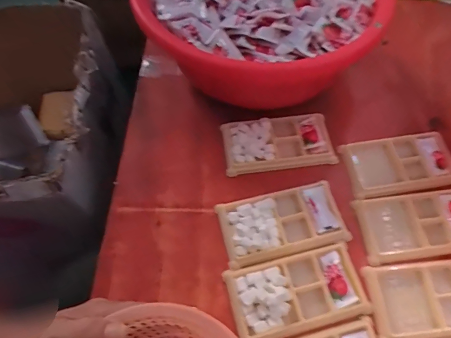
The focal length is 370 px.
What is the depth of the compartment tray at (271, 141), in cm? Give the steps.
Opposite edges: (224, 150), (329, 136)
Real size ≈ 13.4 cm
Apparent size = √((329 - 224)² + (150 - 136)²) = 106 px
Distance from the camera = focal length · real size / apparent size = 370 · 13.4 / 106 = 46.8 cm
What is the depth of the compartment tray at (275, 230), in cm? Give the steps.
Opposite edges: (223, 237), (337, 209)
Real size ≈ 13.4 cm
Apparent size = √((337 - 223)² + (237 - 209)²) = 117 px
Distance from the camera = focal length · real size / apparent size = 370 · 13.4 / 117 = 42.4 cm
